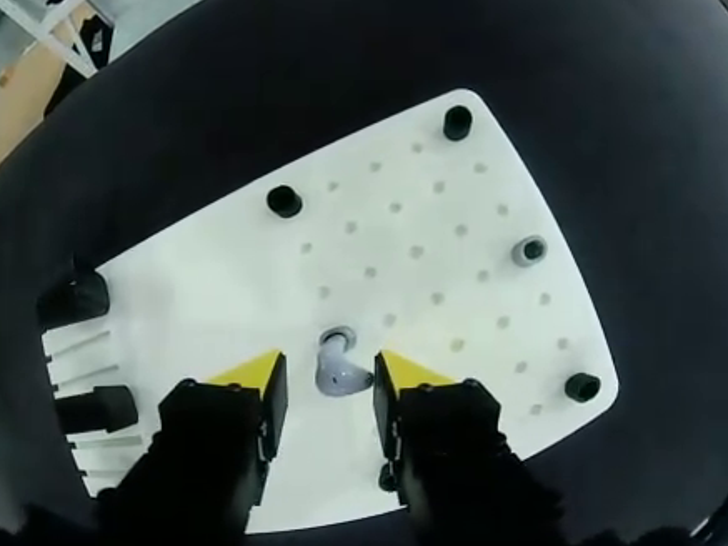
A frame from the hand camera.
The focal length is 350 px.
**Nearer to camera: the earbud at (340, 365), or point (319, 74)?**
The earbud at (340, 365)

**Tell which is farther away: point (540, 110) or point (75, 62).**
Point (75, 62)

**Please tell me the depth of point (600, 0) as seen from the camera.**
14.4 cm

